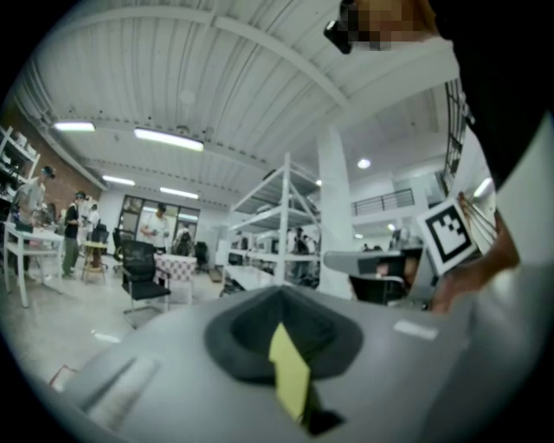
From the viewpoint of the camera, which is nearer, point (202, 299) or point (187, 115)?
point (187, 115)

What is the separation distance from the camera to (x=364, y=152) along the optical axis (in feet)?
14.380

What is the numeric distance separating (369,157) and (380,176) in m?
1.867

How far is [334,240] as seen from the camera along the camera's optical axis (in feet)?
3.623

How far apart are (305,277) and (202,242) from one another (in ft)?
13.526

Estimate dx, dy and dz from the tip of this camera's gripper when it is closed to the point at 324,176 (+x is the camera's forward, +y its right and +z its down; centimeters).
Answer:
(120.9, 48.6, -53.5)

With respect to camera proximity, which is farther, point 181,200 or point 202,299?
point 181,200

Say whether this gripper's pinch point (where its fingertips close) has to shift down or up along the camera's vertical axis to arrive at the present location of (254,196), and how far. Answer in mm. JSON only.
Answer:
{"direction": "up", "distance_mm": 432}

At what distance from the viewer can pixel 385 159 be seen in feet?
14.867

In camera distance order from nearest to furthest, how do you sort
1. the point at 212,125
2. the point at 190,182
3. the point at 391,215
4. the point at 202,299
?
the point at 212,125 < the point at 202,299 < the point at 190,182 < the point at 391,215

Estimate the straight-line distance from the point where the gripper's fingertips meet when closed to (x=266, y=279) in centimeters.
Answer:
182.1

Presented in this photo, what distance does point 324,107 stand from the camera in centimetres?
136.2

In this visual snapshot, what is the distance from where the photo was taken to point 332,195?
1199 millimetres

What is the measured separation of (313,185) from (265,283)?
4.466 ft

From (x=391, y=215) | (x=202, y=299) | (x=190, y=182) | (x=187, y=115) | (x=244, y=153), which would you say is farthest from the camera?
(x=391, y=215)

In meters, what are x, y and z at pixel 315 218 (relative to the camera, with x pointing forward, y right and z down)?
(1.355, 0.397, -0.033)

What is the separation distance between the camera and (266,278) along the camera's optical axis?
6.096 ft

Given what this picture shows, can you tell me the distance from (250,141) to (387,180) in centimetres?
702.1

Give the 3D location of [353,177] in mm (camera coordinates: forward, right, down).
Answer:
(6359, 4120, -2401)

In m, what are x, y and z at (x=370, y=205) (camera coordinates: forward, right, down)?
(6.012, 4.827, -0.850)

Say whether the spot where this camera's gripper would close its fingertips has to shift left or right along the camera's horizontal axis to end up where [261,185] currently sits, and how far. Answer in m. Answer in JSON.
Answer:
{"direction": "left", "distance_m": 0.206}

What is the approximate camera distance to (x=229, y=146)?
2204 millimetres

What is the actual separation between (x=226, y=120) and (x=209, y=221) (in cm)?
404.8

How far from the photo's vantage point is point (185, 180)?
133.83 inches

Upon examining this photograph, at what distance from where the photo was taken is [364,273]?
0.130 meters

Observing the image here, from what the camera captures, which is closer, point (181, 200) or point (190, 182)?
point (190, 182)

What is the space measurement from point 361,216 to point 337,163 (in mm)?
6247
